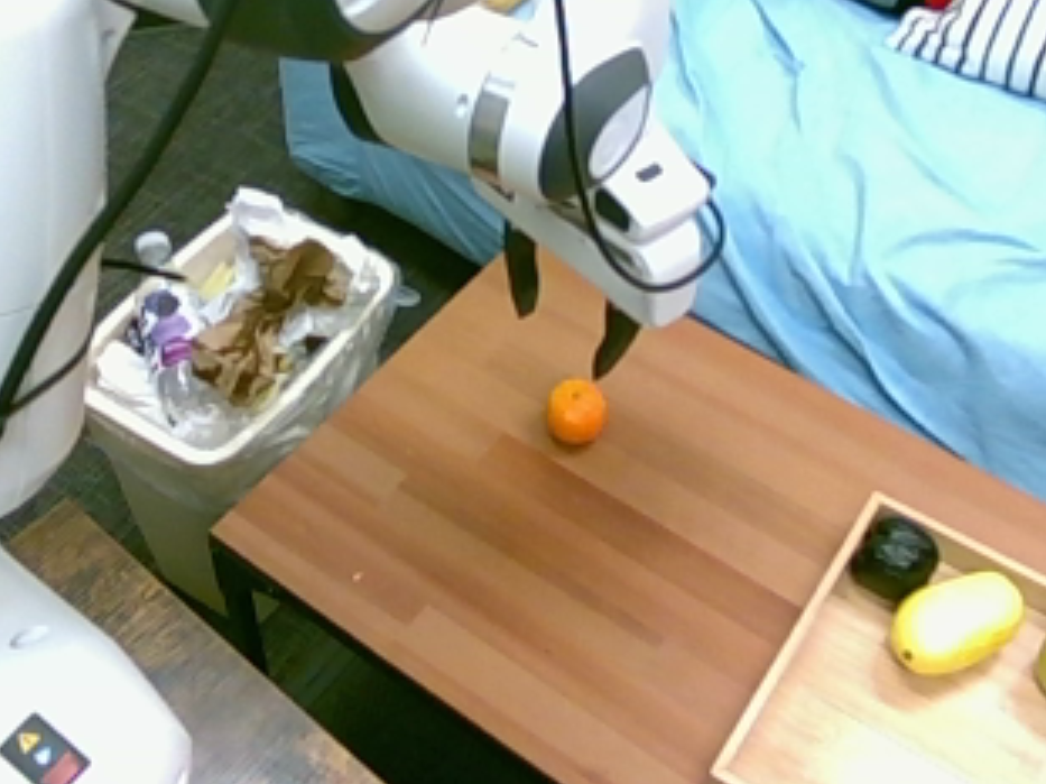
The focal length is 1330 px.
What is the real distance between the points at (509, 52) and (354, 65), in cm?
8.9
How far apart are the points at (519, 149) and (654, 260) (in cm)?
15.6
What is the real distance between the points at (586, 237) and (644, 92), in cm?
15.6
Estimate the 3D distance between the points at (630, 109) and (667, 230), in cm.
11.9
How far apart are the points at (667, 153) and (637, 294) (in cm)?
9.7
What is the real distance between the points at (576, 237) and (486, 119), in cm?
19.6
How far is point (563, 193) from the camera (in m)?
0.774
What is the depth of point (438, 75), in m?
0.765
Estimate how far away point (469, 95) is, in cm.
75.8
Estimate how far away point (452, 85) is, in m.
0.762
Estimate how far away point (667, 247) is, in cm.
86.4
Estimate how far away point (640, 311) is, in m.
0.903
